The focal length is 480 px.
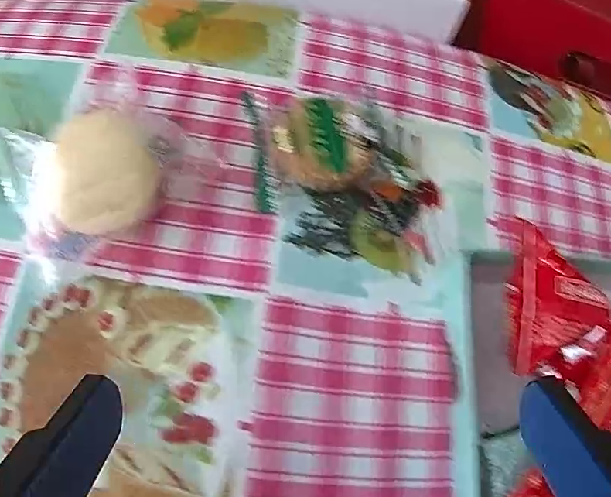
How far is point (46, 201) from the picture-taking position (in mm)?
196

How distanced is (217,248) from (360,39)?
173 millimetres

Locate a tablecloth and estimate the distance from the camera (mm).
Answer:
(350, 409), 206 mm

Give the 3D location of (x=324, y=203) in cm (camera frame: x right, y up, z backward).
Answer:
(1.0, 2.3, -24.9)

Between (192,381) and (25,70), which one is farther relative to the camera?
(25,70)

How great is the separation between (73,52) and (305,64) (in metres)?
0.146

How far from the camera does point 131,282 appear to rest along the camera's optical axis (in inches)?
8.40

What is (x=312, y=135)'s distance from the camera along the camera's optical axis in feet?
0.780

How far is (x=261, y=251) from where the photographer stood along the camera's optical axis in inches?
9.11

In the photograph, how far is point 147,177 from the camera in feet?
0.684

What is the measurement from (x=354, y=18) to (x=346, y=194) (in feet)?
0.508

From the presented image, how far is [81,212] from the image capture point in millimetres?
200

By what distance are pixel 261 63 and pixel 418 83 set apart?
101 mm

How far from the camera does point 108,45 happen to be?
25.7cm

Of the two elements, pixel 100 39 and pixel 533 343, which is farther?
pixel 100 39

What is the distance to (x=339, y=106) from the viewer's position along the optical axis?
0.246 m

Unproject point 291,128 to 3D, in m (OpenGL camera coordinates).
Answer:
(-0.007, 0.061, -0.237)

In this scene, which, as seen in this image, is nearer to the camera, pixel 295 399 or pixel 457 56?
pixel 295 399
